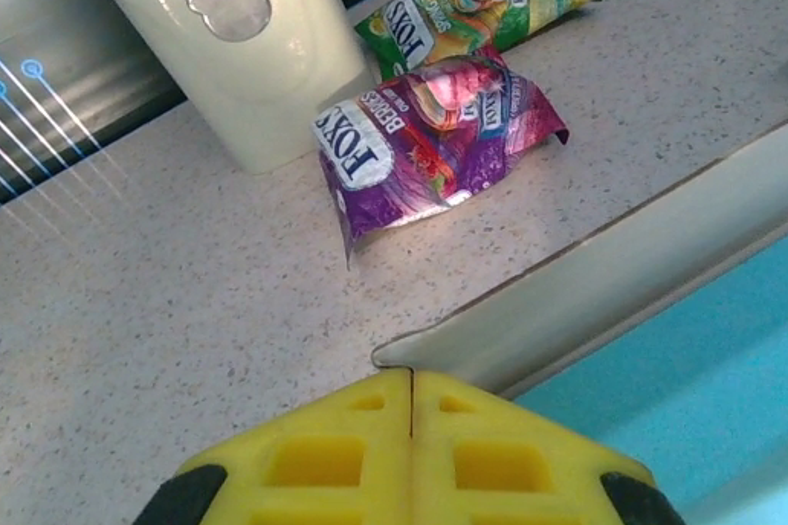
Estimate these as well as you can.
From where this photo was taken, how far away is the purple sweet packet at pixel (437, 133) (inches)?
I'd say 13.6in.
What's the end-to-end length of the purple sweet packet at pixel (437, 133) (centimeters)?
Roughly 13.3cm.
